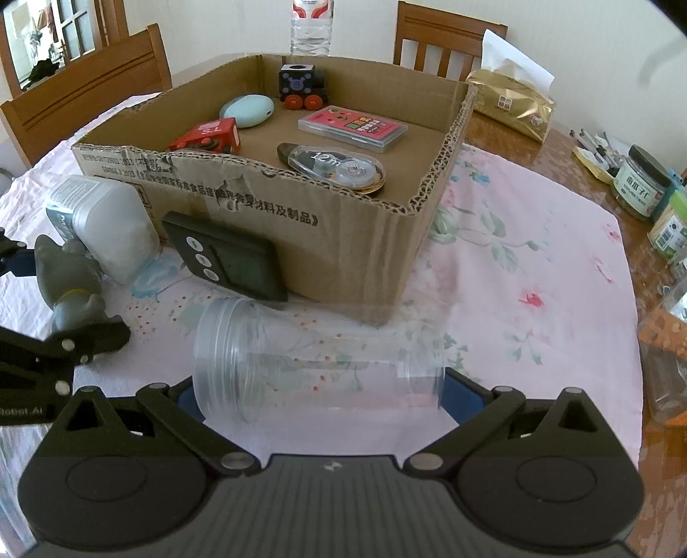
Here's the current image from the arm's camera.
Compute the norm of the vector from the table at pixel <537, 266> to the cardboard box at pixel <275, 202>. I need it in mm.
about 186 millimeters

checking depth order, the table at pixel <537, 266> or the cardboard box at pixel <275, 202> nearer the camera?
the cardboard box

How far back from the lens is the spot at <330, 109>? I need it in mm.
about 279 millimeters

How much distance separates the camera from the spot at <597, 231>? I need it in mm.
about 226 millimeters

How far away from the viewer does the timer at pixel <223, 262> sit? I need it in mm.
about 154 millimeters

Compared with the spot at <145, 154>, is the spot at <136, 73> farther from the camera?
yes

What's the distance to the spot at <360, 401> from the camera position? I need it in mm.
about 126 millimeters

